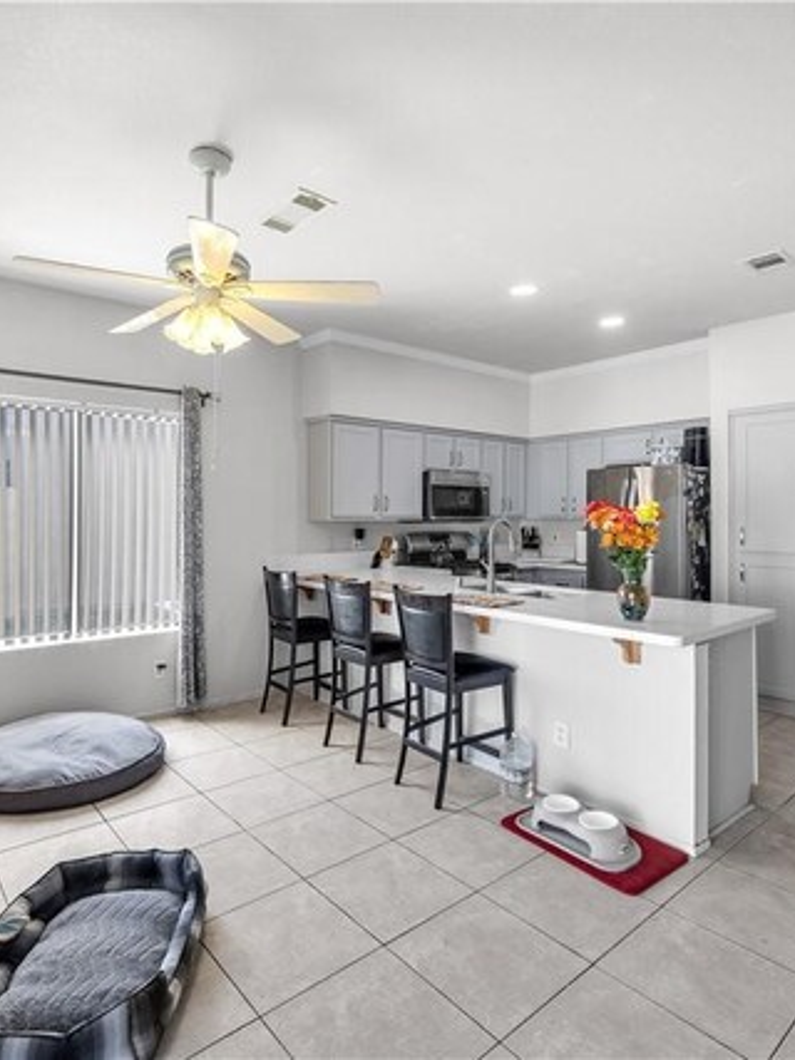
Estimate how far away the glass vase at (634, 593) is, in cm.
273.0
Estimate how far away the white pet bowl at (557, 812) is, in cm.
272.3
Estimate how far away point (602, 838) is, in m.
2.516
